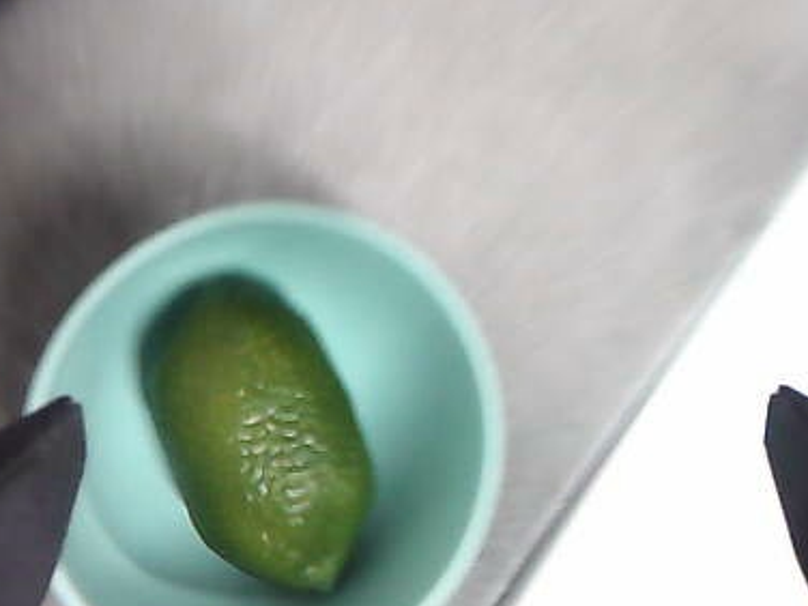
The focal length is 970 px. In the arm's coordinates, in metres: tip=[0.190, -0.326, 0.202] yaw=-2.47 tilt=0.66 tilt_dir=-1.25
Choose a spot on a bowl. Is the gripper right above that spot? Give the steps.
Bowl: pixel (435, 379)
Spot straight below the gripper: (294, 429)
Gap right in the picture ≈ 0.040 m
Gap up in the picture ≈ 0.014 m
Picture right, in the arm's axes = (cos(yaw), sin(yaw)) = (cos(-2.47), sin(-2.47)) = (-0.783, -0.622)
Picture up, in the arm's axes = (-sin(yaw), cos(yaw)) = (0.622, -0.783)
Move = gap right * picture right + gap up * picture up = 0.040 * (-0.783, -0.622) + 0.014 * (0.622, -0.783) = (-0.023, -0.036) m
Goal = tip + move = (0.190, -0.326) + (-0.023, -0.036) = (0.167, -0.362) m
Length of the move = sqrt((-0.023)^2 + (-0.036)^2) = 0.043 m
Lined up (within 0.02 m)? 0.043 >= 0.02, so no
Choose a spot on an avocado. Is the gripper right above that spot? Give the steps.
Avocado: pixel (258, 428)
Spot straight below the gripper: (294, 429)
Gap right in the picture ≈ -0.010 m
Gap up in the picture ≈ 0.000 m
Picture right, in the arm's axes = (cos(yaw), sin(yaw)) = (cos(-2.47), sin(-2.47)) = (-0.783, -0.622)
Picture up, in the arm's axes = (-sin(yaw), cos(yaw)) = (0.622, -0.783)
Move = gap right * picture right + gap up * picture up = -0.010 * (-0.783, -0.622) + 0.000 * (0.622, -0.783) = (0.008, 0.006) m
Goal = tip + move = (0.190, -0.326) + (0.008, 0.006) = (0.198, -0.320) m
Length of the move = sqrt(0.008^2 + 0.006^2) = 0.010 m
Lined up (within 0.02 m)? 0.010 < 0.02, so yes
